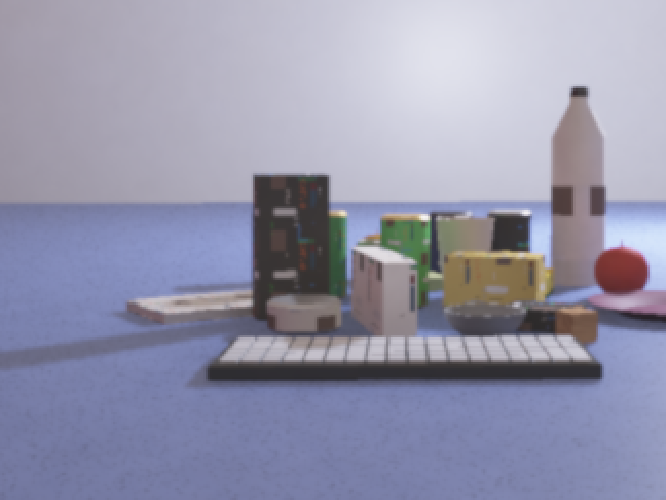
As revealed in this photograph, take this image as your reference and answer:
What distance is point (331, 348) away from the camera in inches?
38.65

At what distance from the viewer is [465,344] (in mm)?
1000

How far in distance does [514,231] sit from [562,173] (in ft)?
0.46

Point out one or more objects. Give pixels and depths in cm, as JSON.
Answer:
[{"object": "can", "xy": [305, 315], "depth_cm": 114.3}, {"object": "box", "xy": [288, 237], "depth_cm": 125.1}]

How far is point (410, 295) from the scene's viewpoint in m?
1.09

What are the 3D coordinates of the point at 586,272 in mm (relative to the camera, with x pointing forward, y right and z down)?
(1531, 393, 37)

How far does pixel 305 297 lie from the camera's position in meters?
1.20

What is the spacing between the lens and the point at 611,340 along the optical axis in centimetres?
109.0

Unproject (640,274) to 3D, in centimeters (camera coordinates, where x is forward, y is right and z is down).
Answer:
(137.5, 43.0, 3.7)

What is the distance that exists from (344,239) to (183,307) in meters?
0.26

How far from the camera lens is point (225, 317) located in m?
1.27

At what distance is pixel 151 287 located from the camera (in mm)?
1576

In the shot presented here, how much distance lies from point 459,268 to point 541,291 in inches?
4.33

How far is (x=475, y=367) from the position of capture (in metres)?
0.91
